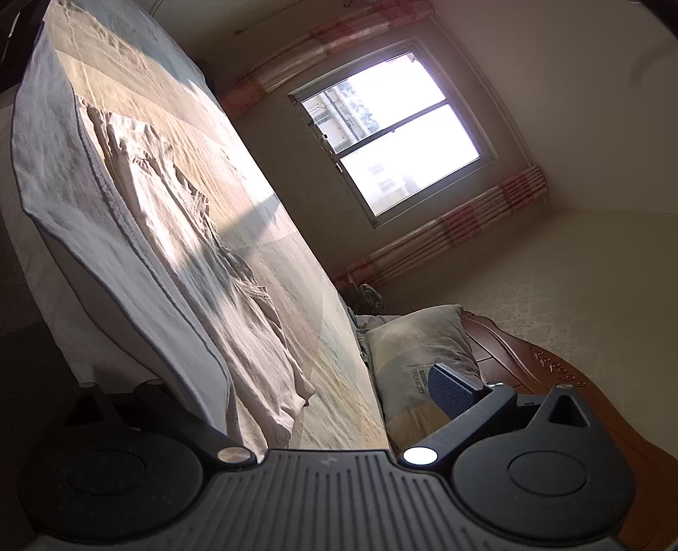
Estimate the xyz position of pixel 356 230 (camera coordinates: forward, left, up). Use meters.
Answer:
(2.526, -0.228, 0.493)

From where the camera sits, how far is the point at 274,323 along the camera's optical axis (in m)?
0.469

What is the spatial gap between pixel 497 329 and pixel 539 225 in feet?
4.970

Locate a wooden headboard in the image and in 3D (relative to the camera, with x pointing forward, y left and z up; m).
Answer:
[530,373], at (0.969, -0.747, -0.302)

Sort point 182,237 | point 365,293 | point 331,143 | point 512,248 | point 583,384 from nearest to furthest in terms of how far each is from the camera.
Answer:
point 182,237 → point 583,384 → point 365,293 → point 512,248 → point 331,143

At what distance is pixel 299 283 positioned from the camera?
32.20 inches

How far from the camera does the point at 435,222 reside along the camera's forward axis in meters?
2.384

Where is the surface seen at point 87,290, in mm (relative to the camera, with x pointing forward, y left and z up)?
(77, 74, 1)

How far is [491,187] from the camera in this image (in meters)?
2.324

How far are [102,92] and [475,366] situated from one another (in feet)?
3.598

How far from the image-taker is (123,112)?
0.328 metres

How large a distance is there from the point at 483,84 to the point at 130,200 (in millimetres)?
3079

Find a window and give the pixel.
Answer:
[394, 127]

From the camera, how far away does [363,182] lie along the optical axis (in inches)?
100.90

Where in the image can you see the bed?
[271,237]

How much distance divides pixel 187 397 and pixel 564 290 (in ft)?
6.087

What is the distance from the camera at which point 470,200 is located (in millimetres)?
2359

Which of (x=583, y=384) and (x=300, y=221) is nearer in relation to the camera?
(x=583, y=384)

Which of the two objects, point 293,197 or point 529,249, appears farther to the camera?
point 293,197

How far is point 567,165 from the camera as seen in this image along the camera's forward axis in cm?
188.3

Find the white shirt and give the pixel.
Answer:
(106, 221)

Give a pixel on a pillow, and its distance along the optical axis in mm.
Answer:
(415, 352), 957 mm
